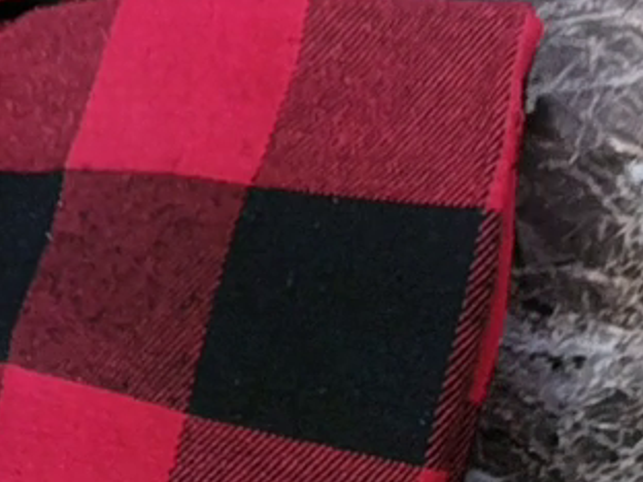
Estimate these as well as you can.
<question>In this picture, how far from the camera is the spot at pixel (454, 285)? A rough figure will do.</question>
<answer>10 cm.</answer>
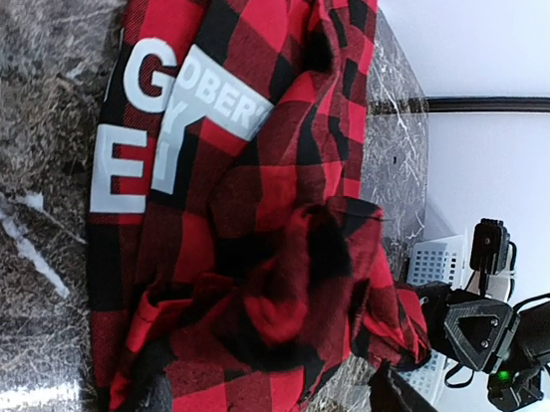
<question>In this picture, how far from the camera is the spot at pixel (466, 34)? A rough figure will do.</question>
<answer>50 cm.</answer>
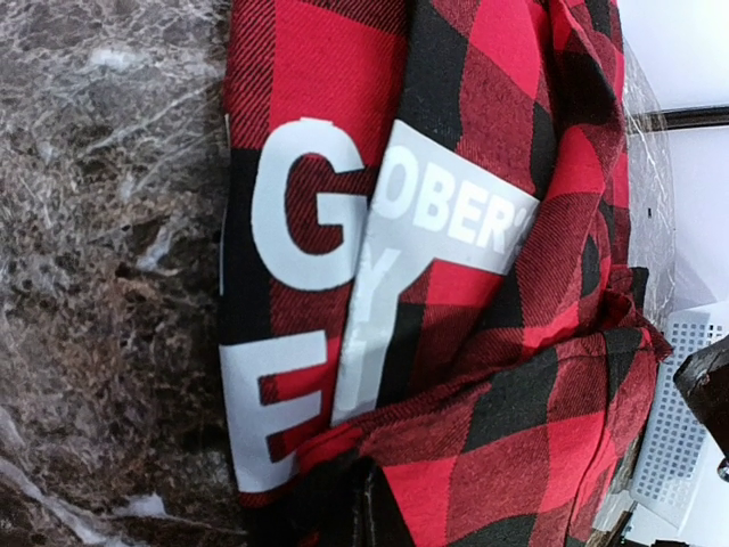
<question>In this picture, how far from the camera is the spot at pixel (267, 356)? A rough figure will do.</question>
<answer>8 cm.</answer>
